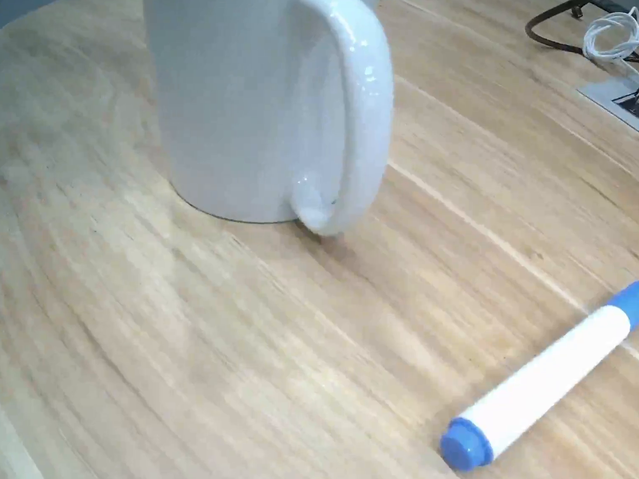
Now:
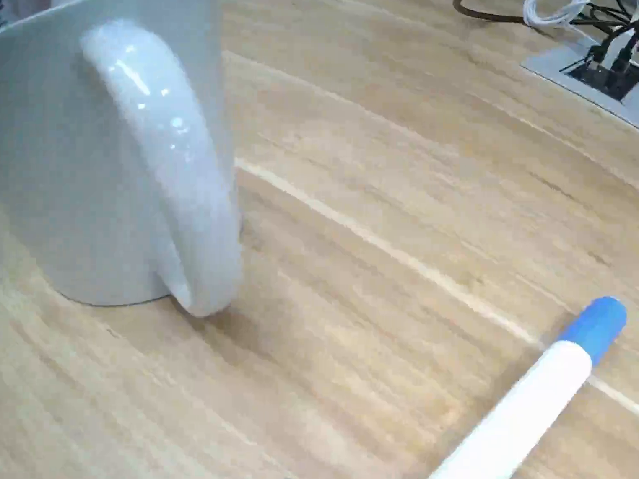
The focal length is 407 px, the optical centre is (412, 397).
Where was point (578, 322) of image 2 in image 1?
[617, 297]
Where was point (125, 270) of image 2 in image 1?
[263, 188]
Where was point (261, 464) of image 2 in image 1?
[359, 358]
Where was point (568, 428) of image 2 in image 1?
[604, 377]
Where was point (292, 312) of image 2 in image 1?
[387, 252]
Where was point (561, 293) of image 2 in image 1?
[603, 275]
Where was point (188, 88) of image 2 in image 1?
[384, 46]
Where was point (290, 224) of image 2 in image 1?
[386, 185]
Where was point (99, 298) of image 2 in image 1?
[228, 211]
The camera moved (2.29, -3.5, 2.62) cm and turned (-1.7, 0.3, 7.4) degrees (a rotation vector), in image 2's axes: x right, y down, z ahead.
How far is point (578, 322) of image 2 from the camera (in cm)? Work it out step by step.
In image 1: (617, 297)
Lens distortion: too large to triangulate
Estimated depth ≈ 14.9 cm
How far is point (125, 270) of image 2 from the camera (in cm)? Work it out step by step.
In image 1: (263, 188)
Lens distortion: too large to triangulate
Estimated depth ≈ 11.7 cm
